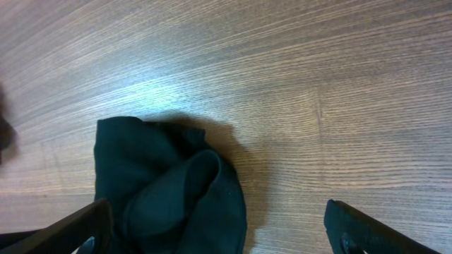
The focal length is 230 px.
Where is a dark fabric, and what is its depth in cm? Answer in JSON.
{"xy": [167, 182], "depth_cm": 23.1}
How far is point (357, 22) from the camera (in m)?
0.201
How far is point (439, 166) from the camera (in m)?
0.188
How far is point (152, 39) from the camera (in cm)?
29.4
